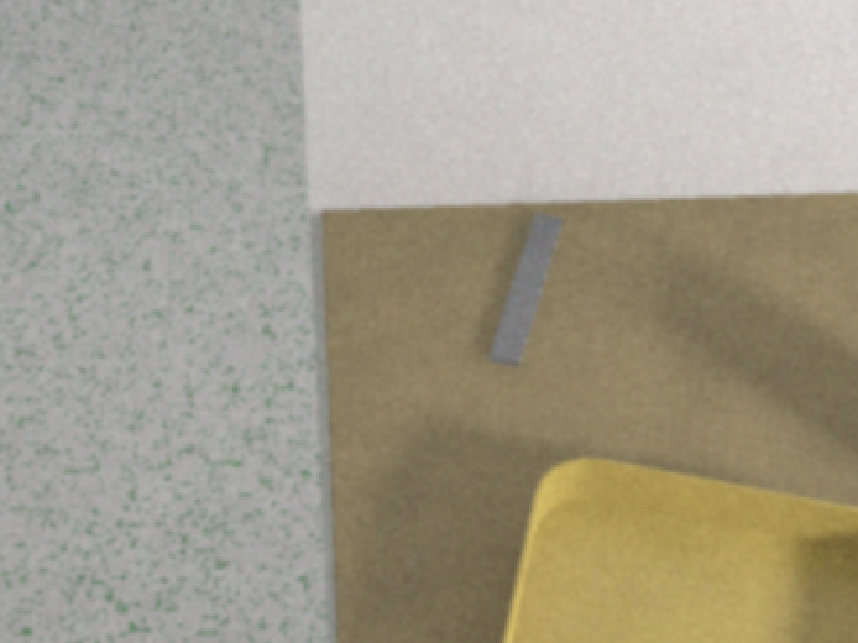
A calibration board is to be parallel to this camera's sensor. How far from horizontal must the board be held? 43°.
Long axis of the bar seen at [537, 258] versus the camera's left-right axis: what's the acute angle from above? 75°.
